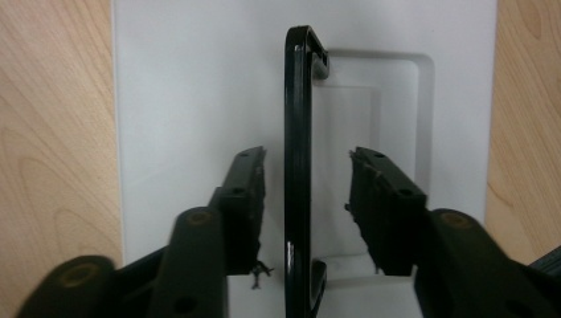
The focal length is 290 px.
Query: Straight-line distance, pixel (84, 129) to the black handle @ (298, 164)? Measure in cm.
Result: Around 12.0 cm.
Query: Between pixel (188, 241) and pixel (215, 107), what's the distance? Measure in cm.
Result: Roughly 7.8 cm.
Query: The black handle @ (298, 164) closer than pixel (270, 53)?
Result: yes
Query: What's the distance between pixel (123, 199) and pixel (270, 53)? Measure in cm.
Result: Estimated: 9.6 cm.
